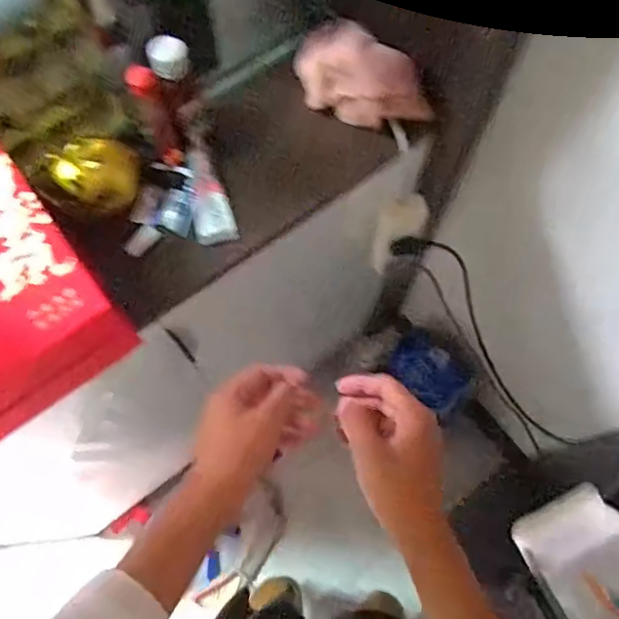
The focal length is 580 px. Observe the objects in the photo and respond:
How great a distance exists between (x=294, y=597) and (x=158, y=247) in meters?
0.96

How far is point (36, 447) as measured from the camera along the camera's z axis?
128.7 centimetres

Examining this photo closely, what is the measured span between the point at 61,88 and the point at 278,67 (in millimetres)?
249

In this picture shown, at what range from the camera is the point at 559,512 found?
620mm

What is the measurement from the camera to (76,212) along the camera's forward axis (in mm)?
549

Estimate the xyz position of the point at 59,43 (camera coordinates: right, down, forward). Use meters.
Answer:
(-0.249, -0.265, 0.573)

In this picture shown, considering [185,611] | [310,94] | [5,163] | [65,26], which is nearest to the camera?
[5,163]

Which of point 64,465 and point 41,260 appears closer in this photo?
point 41,260

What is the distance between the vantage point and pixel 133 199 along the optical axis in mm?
610

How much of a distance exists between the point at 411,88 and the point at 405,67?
21 millimetres

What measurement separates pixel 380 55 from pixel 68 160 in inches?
13.18

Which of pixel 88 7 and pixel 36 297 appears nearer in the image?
pixel 36 297

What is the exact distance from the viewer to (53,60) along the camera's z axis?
57.8cm

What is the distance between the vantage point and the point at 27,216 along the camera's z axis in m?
0.50

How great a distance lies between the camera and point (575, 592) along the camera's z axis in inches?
22.81

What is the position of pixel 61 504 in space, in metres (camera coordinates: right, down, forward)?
(-0.573, 0.449, 1.327)

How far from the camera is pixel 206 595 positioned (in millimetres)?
1237

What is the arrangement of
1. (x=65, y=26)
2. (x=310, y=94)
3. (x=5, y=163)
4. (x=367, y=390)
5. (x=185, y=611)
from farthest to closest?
(x=185, y=611)
(x=310, y=94)
(x=65, y=26)
(x=5, y=163)
(x=367, y=390)

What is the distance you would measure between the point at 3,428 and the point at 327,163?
0.46 metres

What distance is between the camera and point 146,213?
0.61m

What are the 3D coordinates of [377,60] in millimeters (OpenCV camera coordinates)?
(72, -263, 608)

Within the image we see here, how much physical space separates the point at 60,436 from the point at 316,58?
3.478 ft

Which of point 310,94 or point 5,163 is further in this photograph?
point 310,94
